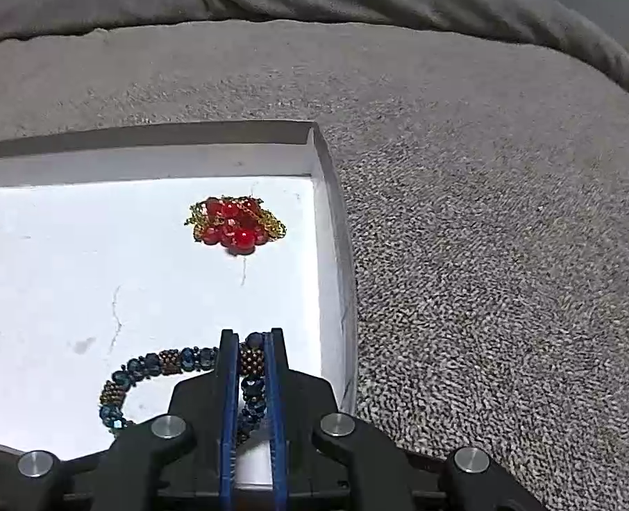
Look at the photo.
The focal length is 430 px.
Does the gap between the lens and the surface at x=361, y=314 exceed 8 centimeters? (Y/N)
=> Y.
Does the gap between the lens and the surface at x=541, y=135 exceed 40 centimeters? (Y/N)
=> N.
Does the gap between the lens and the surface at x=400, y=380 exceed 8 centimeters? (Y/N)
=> Y.
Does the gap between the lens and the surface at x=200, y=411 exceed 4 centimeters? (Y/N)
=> Y.
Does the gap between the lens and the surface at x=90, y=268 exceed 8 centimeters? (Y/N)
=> Y.
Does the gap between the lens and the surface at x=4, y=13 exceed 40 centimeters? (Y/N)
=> Y.
